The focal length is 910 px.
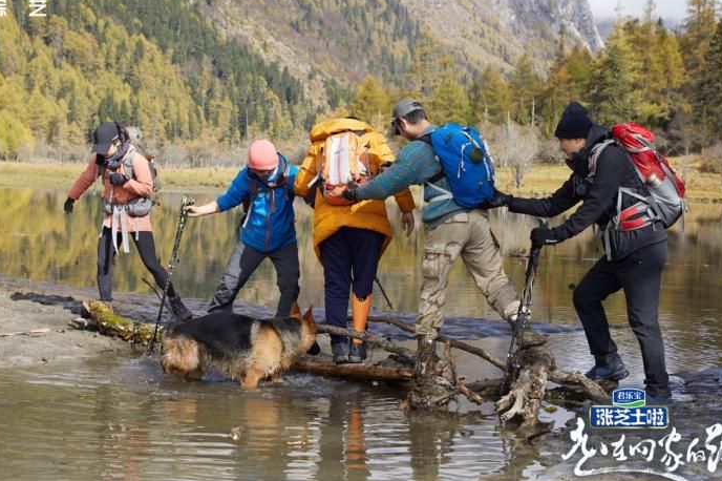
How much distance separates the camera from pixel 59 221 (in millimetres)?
32609

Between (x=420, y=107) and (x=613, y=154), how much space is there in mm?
1721

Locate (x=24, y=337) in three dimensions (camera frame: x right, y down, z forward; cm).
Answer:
(-363, 105, 980)

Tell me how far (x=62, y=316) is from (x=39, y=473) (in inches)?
232

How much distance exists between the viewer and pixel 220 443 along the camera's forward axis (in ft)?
21.4

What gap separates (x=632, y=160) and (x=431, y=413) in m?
2.69

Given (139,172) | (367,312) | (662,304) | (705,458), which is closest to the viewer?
(705,458)

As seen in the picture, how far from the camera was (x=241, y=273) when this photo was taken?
9.52 meters

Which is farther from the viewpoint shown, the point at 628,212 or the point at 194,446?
the point at 628,212

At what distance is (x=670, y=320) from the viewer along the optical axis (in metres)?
13.3

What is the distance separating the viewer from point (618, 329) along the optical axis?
40.7 ft

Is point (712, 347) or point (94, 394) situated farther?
point (712, 347)

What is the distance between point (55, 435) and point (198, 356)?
193cm

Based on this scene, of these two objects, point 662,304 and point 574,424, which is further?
point 662,304

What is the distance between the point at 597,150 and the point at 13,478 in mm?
5009

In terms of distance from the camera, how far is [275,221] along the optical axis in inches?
371

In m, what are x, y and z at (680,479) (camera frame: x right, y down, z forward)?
(2.02, 1.51, 5.73)

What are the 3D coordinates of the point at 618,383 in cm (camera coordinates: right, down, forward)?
(243, 135, 855)

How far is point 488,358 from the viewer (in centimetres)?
783

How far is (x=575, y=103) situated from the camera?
286 inches

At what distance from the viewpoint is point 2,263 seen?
1893cm

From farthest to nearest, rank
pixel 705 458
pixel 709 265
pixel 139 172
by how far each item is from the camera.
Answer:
1. pixel 709 265
2. pixel 139 172
3. pixel 705 458

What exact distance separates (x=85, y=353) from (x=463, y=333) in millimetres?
4842
